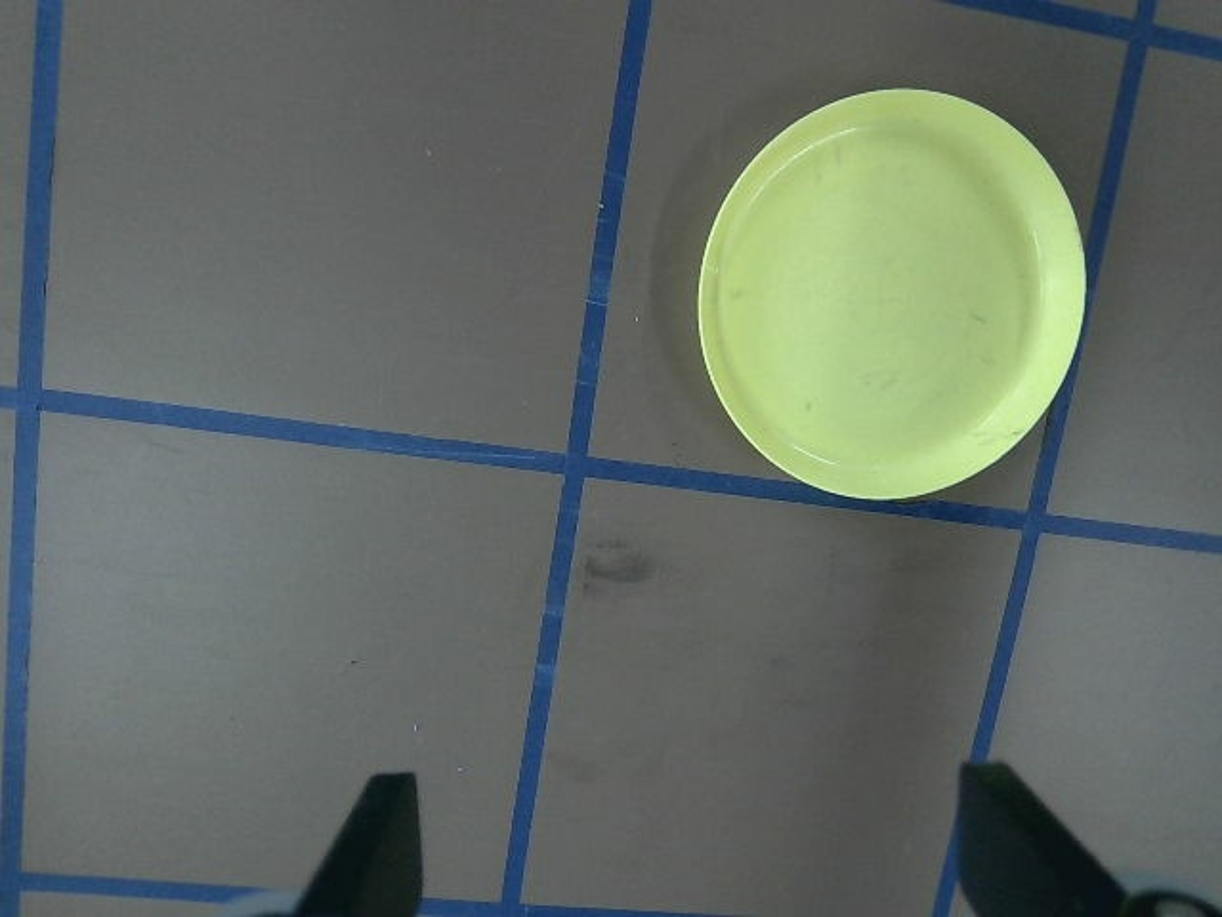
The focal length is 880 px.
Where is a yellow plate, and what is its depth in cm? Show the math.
Pixel: (892, 276)
Endpoints: (891, 90), (891, 497)
Size in the image = 497 - 90 = 407 px
Actual size: about 18.5 cm
Depth = focal length * actual size / size in the image = 880 * 18.5 / 407 = 40.0 cm
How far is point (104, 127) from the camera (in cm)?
37.1
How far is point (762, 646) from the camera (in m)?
0.447
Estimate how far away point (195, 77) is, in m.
0.372
